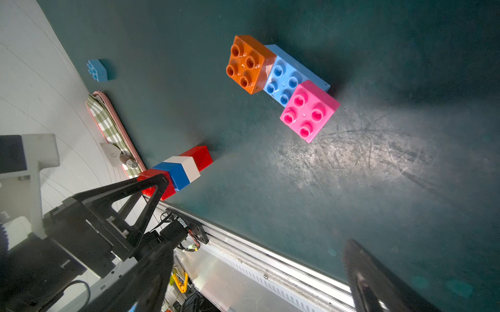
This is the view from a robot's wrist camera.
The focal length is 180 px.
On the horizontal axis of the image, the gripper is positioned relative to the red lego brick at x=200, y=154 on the right.
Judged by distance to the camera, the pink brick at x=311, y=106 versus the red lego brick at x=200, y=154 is closer.
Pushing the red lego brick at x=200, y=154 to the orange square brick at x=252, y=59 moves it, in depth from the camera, closer
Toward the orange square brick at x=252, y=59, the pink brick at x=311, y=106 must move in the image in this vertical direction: up.
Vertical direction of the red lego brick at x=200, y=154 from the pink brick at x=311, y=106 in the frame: down
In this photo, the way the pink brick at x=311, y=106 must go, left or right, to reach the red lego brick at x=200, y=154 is left.
